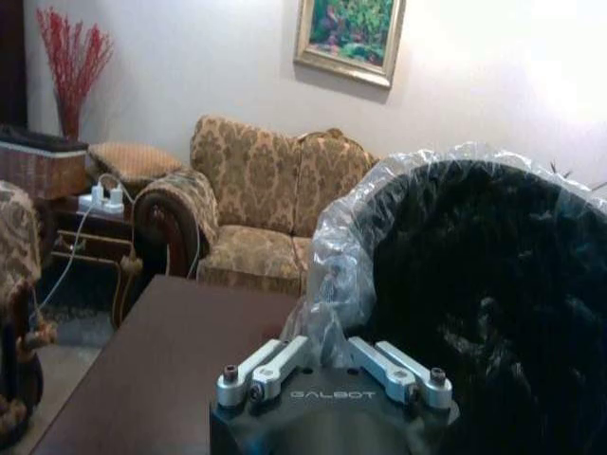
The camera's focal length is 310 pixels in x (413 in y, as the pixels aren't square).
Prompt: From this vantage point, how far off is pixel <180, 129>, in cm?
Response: 231.4 centimeters

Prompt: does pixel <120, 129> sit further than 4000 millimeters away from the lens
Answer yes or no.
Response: No

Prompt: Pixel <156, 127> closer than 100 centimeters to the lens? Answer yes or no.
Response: No

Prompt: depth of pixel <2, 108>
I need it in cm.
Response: 195.8 centimeters

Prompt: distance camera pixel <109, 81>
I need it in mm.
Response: 2183 millimeters

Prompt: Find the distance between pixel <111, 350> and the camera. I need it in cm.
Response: 76.0 centimeters

